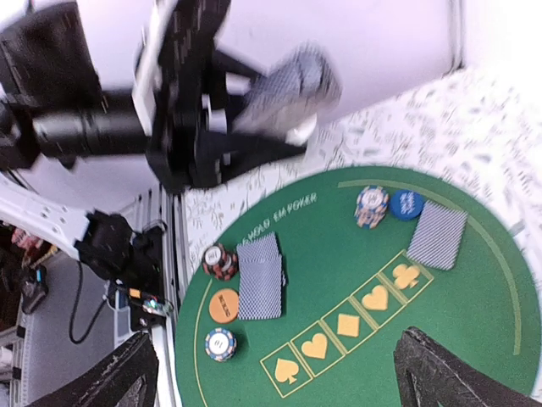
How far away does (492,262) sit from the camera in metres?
0.278

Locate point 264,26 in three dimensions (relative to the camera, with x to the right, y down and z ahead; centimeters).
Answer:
(-1.3, -29.4, 42.5)

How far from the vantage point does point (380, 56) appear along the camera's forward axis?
50.8 cm

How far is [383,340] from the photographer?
11.10 inches

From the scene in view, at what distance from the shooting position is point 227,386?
0.308 metres

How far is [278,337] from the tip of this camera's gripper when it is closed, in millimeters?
261

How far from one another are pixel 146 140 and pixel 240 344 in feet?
0.912

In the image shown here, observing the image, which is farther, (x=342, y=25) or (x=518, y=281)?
(x=342, y=25)

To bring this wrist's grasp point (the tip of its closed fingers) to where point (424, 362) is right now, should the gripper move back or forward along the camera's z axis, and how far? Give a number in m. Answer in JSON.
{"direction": "back", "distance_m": 0.019}

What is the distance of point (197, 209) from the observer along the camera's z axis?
0.516 meters

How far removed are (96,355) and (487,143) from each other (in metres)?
0.753

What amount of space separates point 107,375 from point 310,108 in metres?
0.160

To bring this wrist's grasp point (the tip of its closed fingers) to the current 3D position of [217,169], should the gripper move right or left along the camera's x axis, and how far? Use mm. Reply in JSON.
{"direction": "left", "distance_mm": 38}

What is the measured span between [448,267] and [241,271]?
27.3 centimetres

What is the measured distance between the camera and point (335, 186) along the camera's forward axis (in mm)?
434

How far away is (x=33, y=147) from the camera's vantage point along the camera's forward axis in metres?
0.174

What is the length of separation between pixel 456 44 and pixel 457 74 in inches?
3.05

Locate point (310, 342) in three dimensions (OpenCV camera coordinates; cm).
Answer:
(4.5, 16.5, 31.2)

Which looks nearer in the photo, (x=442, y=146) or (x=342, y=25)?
(x=442, y=146)

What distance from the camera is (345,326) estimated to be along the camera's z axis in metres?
0.308

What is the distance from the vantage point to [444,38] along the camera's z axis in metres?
0.495

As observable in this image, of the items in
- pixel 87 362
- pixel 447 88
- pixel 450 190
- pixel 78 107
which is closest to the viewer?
pixel 78 107

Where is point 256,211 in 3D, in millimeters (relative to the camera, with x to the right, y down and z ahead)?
(-26, 16, 461)

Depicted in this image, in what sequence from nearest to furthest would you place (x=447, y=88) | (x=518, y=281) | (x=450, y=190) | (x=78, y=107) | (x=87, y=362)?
1. (x=78, y=107)
2. (x=518, y=281)
3. (x=450, y=190)
4. (x=87, y=362)
5. (x=447, y=88)

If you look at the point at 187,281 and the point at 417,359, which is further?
the point at 187,281

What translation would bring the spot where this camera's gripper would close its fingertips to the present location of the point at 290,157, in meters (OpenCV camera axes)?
(0.011, -0.082, 0.101)

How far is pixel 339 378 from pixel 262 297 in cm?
14.4
